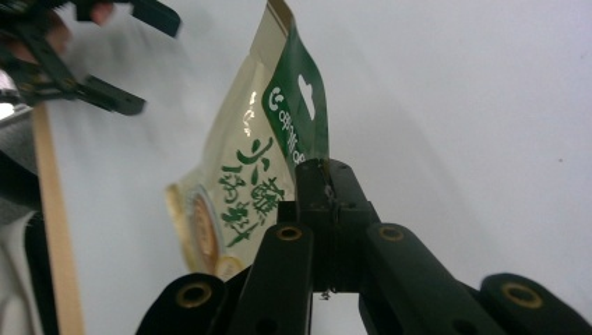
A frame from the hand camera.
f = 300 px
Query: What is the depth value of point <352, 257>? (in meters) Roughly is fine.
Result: 0.08
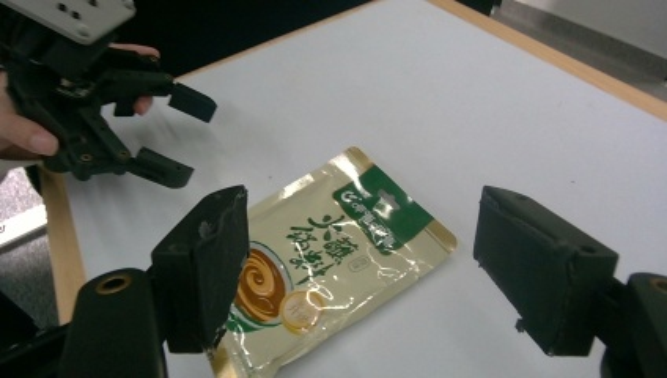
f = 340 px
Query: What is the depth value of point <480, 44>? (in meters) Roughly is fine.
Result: 0.41
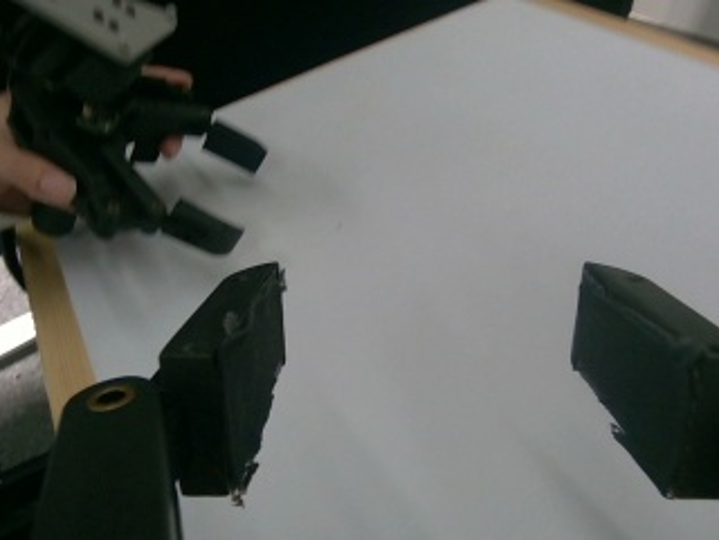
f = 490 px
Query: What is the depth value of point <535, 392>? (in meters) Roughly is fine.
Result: 0.23
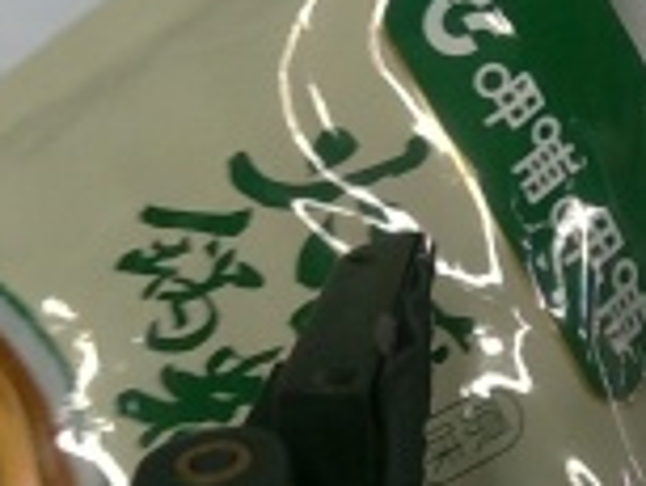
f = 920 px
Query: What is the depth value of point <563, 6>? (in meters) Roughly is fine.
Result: 0.11
